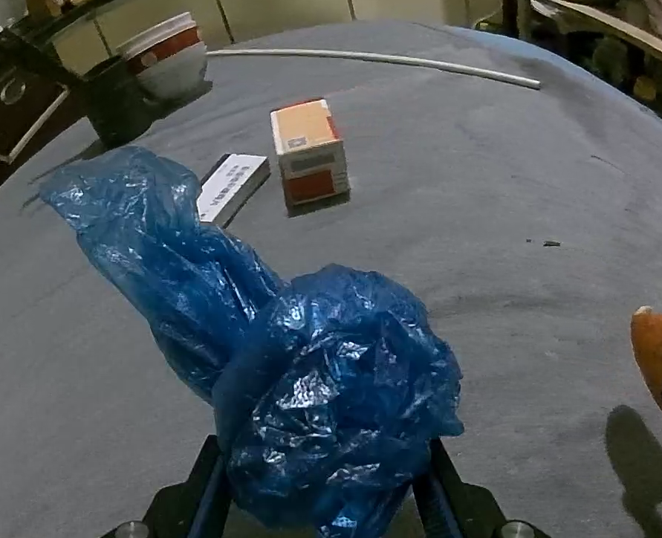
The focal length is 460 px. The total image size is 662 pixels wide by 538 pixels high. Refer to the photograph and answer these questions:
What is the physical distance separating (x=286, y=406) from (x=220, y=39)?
1.61 metres

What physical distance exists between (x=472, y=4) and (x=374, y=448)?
174.4 centimetres

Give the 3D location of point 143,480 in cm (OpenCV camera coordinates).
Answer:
(-10.0, 10.9, 20.7)

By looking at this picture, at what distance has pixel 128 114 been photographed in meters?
0.51

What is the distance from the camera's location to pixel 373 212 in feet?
1.04

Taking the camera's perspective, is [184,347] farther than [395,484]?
Yes

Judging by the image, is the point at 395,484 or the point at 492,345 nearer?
the point at 395,484

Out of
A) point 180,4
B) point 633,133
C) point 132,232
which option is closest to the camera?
point 132,232

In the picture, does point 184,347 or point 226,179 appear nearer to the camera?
point 184,347

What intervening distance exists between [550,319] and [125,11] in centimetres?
163.1

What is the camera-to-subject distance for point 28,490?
21.0 centimetres

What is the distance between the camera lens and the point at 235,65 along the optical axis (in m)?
0.63

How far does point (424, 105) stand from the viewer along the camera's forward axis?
42.1cm

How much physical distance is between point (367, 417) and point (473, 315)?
166mm

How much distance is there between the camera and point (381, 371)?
0.10 m

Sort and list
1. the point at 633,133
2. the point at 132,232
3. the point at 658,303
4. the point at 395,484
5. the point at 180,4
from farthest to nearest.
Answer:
1. the point at 180,4
2. the point at 633,133
3. the point at 658,303
4. the point at 132,232
5. the point at 395,484

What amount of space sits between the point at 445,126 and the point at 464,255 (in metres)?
0.16

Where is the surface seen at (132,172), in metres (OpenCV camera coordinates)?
(-0.055, -0.028, 0.117)

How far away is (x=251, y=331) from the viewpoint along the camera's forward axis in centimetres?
10.0

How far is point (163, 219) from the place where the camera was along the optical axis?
0.380 feet

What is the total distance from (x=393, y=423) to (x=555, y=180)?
0.28 metres

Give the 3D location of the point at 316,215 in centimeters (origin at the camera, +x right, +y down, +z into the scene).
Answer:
(-1.0, -3.8, 32.7)

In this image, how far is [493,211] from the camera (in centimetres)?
29.6
